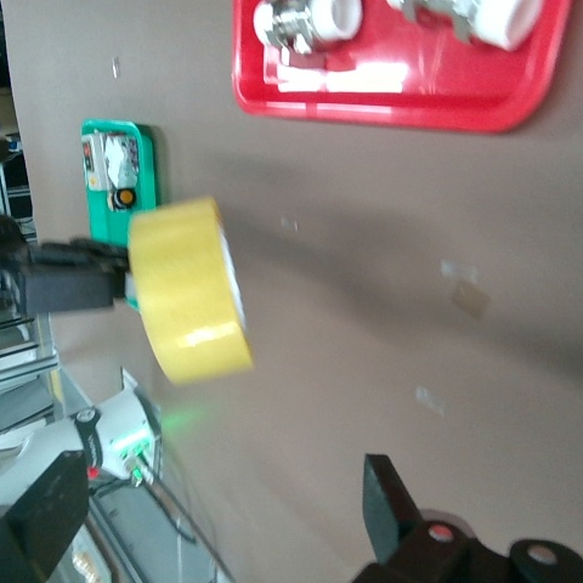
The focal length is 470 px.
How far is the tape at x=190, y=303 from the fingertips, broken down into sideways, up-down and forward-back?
1 in left, then 1 in up, then 6 in forward
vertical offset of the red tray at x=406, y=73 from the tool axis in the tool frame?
8 in up
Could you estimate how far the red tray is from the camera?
about 15 in
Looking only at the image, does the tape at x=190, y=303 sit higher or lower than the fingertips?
higher
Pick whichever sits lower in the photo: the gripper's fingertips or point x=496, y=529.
point x=496, y=529
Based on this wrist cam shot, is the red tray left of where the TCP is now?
nope
